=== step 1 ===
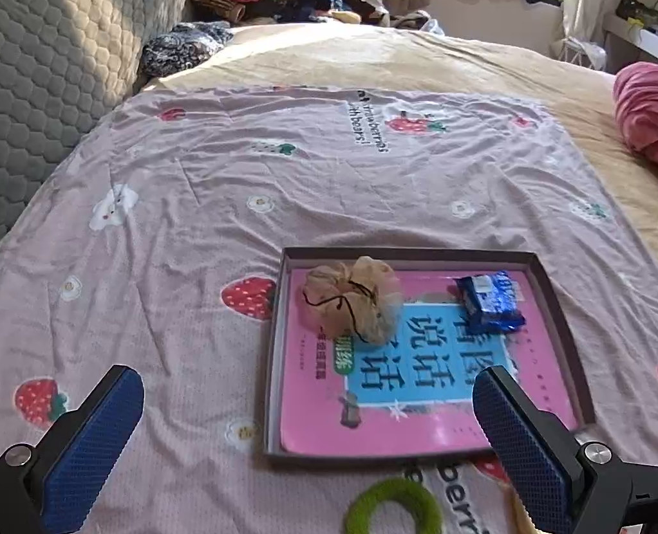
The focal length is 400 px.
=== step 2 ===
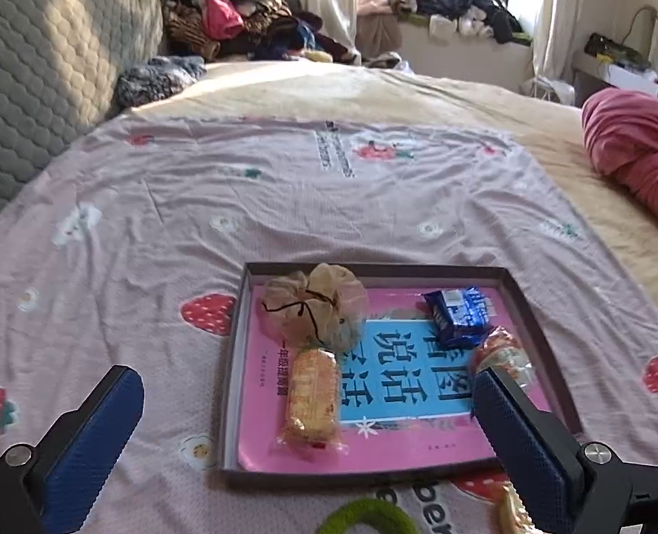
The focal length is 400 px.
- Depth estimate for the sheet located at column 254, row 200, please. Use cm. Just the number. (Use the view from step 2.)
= 54.3
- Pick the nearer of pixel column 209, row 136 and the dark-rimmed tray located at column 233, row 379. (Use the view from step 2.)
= dark-rimmed tray located at column 233, row 379
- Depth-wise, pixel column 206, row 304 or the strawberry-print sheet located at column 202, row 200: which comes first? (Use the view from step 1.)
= pixel column 206, row 304
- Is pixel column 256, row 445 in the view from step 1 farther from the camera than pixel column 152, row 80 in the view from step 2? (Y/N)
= N
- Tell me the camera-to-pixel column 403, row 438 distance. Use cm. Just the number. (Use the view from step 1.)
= 31.8
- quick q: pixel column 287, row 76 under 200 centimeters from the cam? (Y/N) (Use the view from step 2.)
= Y
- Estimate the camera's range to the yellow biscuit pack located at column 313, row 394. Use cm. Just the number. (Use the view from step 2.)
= 30.1
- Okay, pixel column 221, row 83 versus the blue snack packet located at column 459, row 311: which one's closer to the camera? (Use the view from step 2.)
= blue snack packet located at column 459, row 311
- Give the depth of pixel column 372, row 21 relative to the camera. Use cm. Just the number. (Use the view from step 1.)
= 180.1
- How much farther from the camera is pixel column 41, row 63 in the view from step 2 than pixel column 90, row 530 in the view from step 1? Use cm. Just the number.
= 38.3
